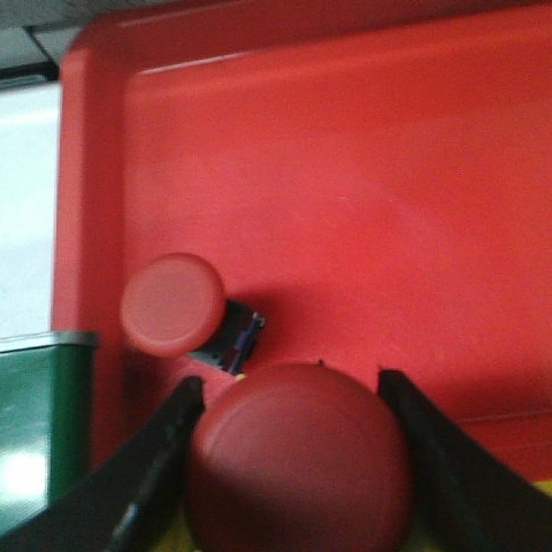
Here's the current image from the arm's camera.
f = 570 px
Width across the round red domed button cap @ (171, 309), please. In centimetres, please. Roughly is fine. Close to 4cm.
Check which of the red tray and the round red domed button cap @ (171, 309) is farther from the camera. That's the red tray.
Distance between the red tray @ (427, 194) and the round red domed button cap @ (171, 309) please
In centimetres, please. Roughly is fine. 14cm or so.
